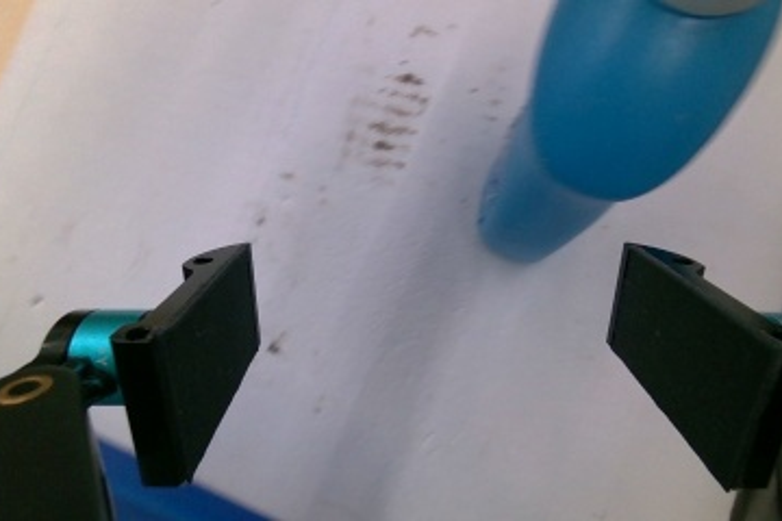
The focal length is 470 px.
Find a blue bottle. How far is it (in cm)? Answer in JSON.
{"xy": [648, 66], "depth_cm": 10.7}
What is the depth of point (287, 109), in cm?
29.5
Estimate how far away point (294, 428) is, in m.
0.265
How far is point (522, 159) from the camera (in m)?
0.158
